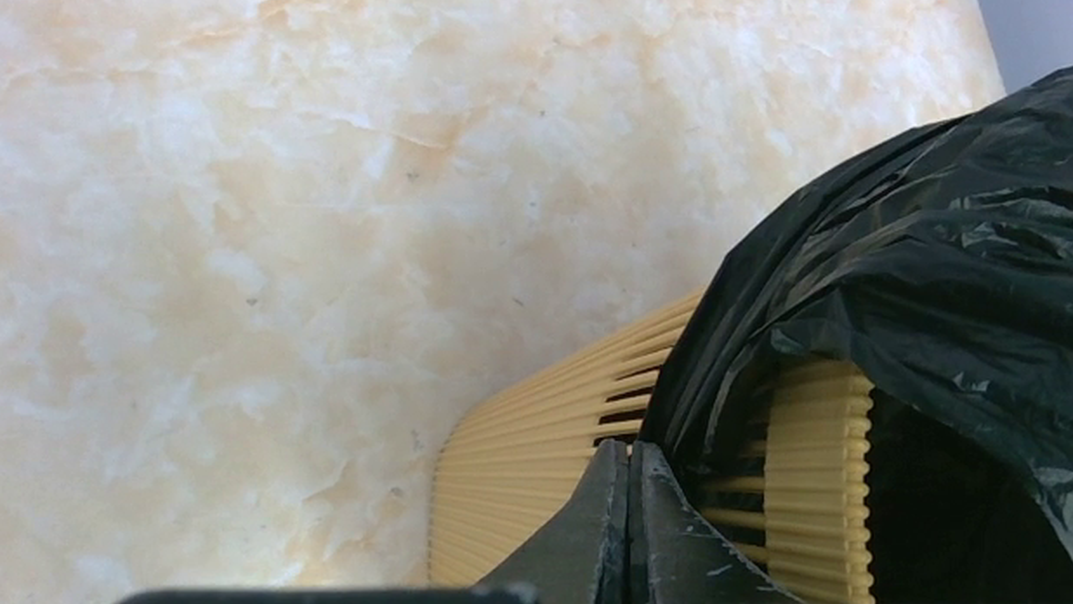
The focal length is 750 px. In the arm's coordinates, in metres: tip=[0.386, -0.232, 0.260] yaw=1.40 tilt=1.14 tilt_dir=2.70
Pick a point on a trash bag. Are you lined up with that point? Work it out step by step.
Trash bag: pixel (1070, 264)
Spot straight below the gripper: (371, 491)
Error right in the picture ≈ 0.031 m
Error up in the picture ≈ 0.026 m
Picture right, in the arm's axes = (cos(yaw), sin(yaw)) = (cos(1.40), sin(1.40)) = (0.170, 0.985)
Picture up, in the arm's axes = (-sin(yaw), cos(yaw)) = (-0.985, 0.170)
Move = error right · picture right + error up · picture up = 0.031 · (0.170, 0.985) + 0.026 · (-0.985, 0.170) = (-0.020, 0.035) m
Target = tip + move = (0.386, -0.232) + (-0.020, 0.035) = (0.366, -0.197) m
Length of the move = √((-0.020)² + 0.035²) = 0.040 m
Lined up (within 0.02 m)? 0.040 ≥ 0.02, so no
